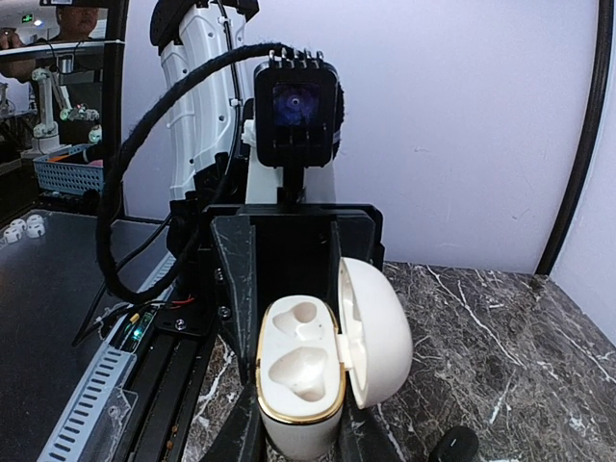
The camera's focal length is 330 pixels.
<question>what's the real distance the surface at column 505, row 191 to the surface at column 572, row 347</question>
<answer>35.8 cm</answer>
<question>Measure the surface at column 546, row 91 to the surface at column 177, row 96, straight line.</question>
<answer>74.2 cm</answer>
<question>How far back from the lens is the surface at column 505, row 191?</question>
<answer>61.7 cm</answer>
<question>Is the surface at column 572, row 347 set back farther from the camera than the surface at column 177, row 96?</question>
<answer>yep</answer>
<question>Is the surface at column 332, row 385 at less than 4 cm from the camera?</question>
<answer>nope</answer>
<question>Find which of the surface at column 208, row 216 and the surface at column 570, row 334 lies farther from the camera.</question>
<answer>the surface at column 570, row 334</answer>
